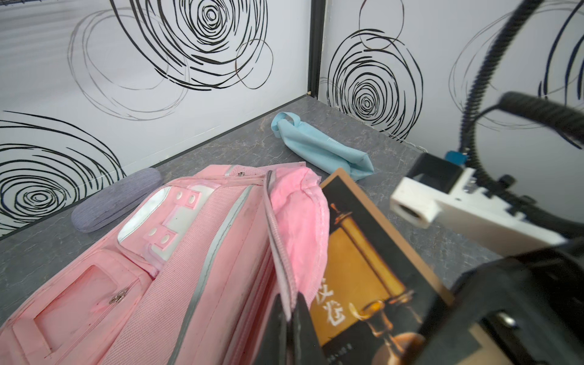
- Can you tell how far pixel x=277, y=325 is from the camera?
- 7 cm.
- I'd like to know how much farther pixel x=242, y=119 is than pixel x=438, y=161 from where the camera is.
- 47 cm.
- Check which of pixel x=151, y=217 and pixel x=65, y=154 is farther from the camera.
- Pixel x=65, y=154.
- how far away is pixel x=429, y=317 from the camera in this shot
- 12 cm.
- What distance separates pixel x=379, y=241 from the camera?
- 14 cm.
